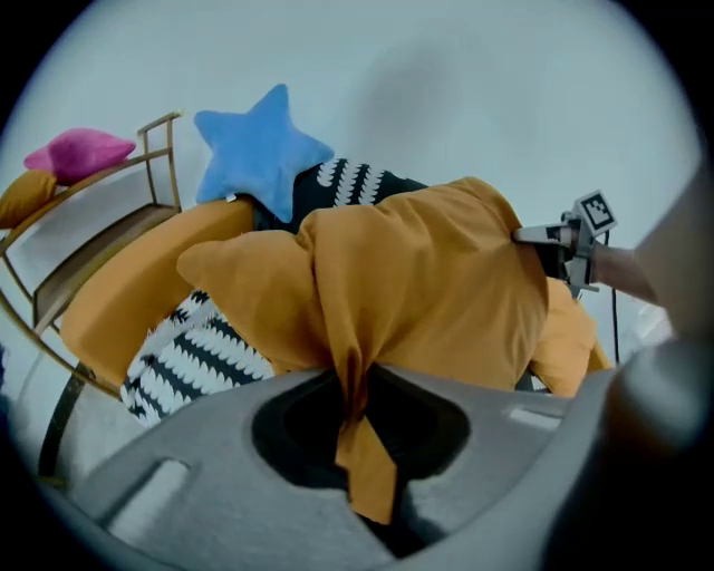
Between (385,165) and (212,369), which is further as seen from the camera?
(385,165)

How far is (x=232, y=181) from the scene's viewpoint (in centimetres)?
29.5

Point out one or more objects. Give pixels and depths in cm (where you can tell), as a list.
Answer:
- blue star-shaped plush cushion (261,151): 28.4 cm
- rounded pink cushion (79,151)

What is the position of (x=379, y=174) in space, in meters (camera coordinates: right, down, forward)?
(0.064, -0.303, 0.426)

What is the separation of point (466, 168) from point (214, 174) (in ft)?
2.17

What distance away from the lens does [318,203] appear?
1.498 ft

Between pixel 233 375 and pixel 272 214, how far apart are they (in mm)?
400

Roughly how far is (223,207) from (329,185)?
11.25 inches

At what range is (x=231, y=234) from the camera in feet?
1.17

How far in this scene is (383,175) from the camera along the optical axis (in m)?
0.43

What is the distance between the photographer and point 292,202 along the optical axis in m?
0.42

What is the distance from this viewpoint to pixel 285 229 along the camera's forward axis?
0.47 m

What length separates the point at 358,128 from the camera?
37.7cm

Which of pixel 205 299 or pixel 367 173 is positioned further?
pixel 367 173

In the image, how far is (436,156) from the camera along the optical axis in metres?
0.39

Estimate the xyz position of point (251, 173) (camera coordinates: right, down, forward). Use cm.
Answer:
(-23.4, -24.0, 29.9)

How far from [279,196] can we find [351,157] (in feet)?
0.80

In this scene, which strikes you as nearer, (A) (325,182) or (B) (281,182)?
(B) (281,182)
